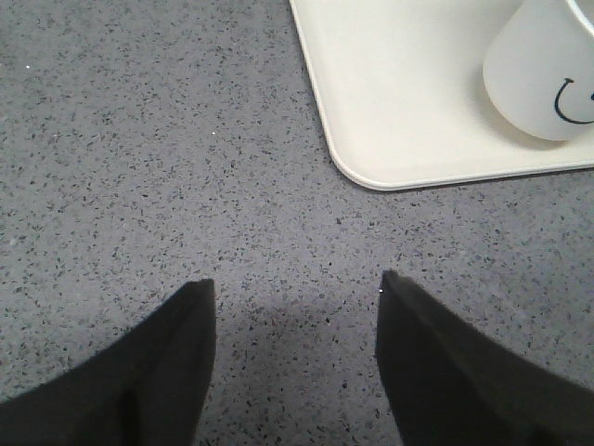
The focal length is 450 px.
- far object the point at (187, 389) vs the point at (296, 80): point at (296, 80)
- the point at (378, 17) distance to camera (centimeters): 36.3
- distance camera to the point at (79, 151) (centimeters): 27.7
